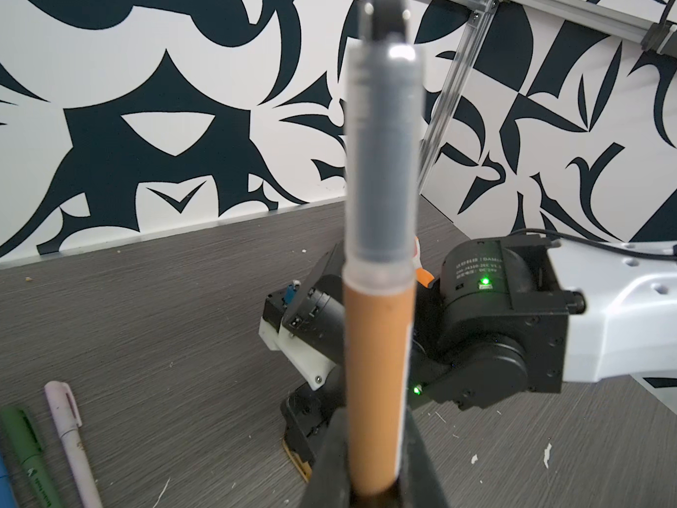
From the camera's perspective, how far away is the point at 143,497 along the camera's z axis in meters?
0.323

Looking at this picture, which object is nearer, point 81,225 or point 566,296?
point 566,296

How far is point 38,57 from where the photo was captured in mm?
386

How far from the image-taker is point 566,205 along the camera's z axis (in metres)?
0.631

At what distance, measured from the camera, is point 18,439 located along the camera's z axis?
1.079 ft

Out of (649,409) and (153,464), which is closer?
(153,464)

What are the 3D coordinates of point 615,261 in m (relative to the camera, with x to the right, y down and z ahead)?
(0.143, 0.004, 0.157)

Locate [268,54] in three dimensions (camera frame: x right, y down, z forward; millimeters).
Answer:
(-105, -287, 510)

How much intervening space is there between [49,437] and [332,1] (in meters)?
0.617

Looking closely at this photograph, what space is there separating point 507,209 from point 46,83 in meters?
0.802

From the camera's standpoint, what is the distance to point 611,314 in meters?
0.145

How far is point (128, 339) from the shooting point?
0.424m

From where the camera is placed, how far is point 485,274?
180 mm

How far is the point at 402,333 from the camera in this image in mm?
54

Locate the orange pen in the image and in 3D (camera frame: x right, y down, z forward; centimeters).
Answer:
(379, 384), at (0.7, 2.1, 5.7)

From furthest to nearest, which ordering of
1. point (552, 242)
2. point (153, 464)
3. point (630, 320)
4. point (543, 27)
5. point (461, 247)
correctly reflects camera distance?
point (543, 27) > point (153, 464) > point (461, 247) > point (552, 242) > point (630, 320)

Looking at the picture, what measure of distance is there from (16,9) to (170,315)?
337 millimetres

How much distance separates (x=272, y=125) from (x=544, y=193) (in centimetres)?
56.6
